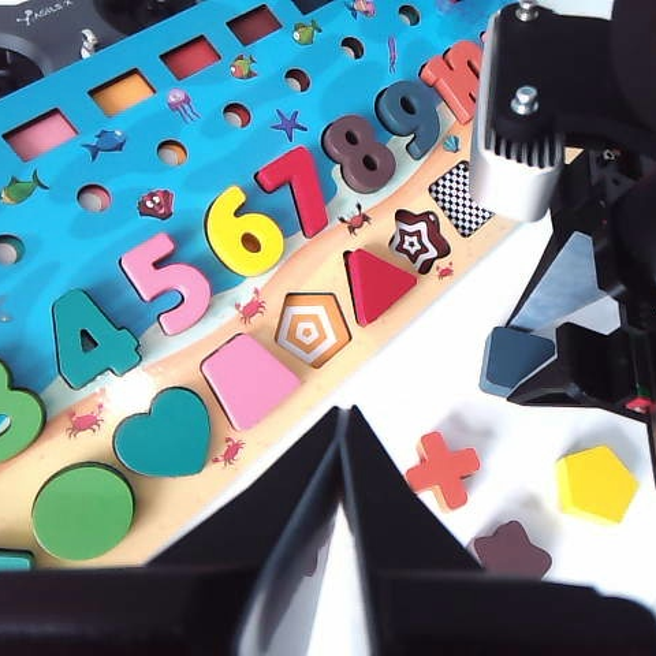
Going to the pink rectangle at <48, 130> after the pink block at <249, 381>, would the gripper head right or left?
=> left
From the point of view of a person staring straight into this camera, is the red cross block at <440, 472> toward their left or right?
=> left
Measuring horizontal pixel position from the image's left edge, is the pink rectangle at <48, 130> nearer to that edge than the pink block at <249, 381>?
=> yes
